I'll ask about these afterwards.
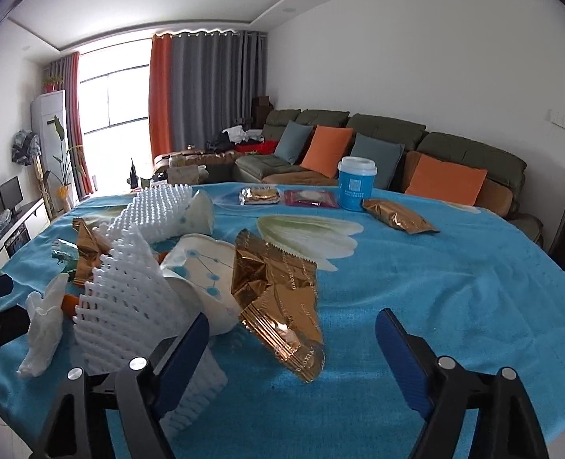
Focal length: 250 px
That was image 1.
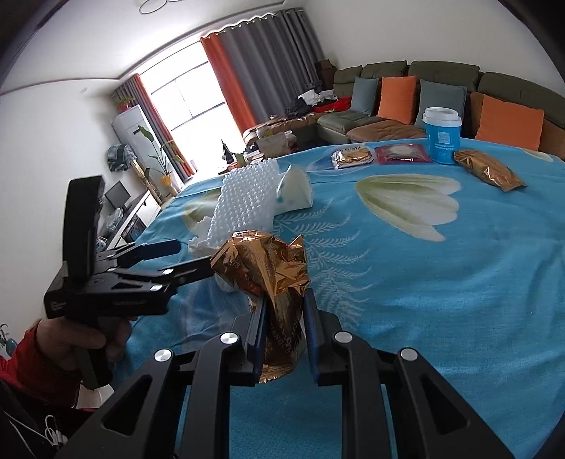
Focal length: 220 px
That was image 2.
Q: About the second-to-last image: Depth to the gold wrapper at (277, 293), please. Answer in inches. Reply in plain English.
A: It's about 5.6 inches away.
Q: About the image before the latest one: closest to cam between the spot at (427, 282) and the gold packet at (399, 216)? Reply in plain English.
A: The spot at (427, 282) is closer to the camera.
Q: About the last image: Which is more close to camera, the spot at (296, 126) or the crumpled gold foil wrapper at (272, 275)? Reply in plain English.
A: Pretty sure it's the crumpled gold foil wrapper at (272, 275).
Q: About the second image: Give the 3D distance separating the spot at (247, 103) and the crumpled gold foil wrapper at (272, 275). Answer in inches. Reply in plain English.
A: Around 152.0 inches, point to point.
